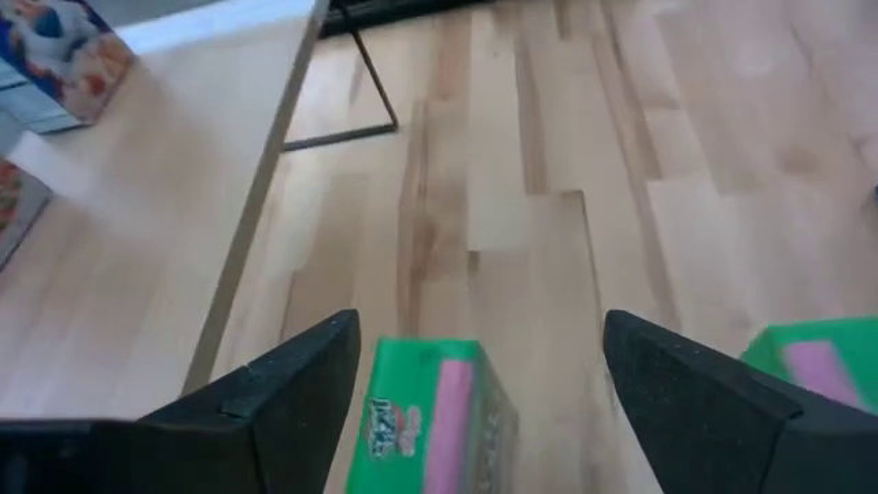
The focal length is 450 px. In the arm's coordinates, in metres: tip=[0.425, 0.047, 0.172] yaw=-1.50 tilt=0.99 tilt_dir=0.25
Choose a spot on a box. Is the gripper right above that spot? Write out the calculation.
Box: at (441, 420)
Spot straight below the gripper: (542, 461)
Offset right in the image ≈ -0.025 m
Offset up in the image ≈ -0.008 m (as if seen from straight overhead; perspective puts the point's pixel above the landing spot)
Image right, in the arm's axes = (cos(yaw), sin(yaw)) = (cos(-1.50), sin(-1.50)) = (0.071, -0.997)
Image up, in the arm's axes = (-sin(yaw), cos(yaw)) = (0.997, 0.071)
Move = offset right * image right + offset up * image up = -0.025 * (0.071, -0.997) + (-0.008) * (0.997, 0.071) = (-0.010, 0.024) m
Target = tip + move = (0.425, 0.047) + (-0.010, 0.024) = (0.415, 0.071) m
Length of the move = sqrt((-0.010)^2 + 0.024^2) = 0.026 m
Lined up (within 0.02 m)? 0.026 >= 0.02, so no
